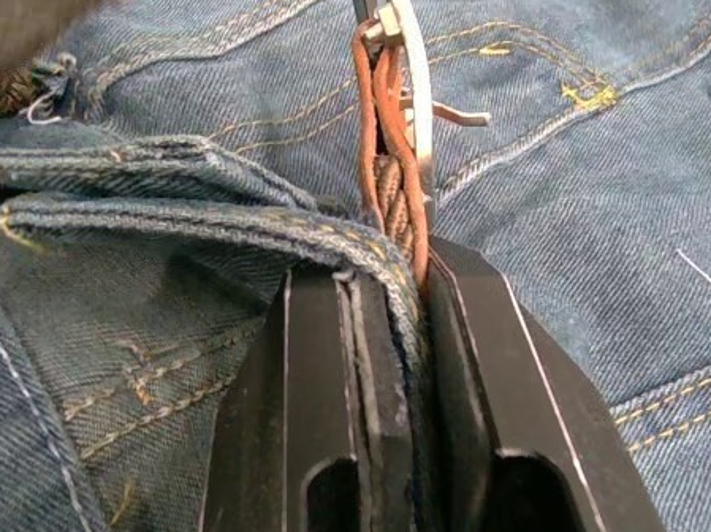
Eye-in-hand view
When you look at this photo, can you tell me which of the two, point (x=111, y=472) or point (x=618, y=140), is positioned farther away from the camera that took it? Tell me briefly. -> Point (x=618, y=140), I'd say.
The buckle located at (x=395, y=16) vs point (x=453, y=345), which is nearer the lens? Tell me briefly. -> Point (x=453, y=345), I think.
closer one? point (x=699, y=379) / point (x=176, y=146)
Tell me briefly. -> Point (x=176, y=146) is in front.
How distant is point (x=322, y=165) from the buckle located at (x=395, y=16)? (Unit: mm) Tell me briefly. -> Around 55 millimeters.
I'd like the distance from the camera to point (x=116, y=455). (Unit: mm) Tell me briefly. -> Around 96 millimeters.
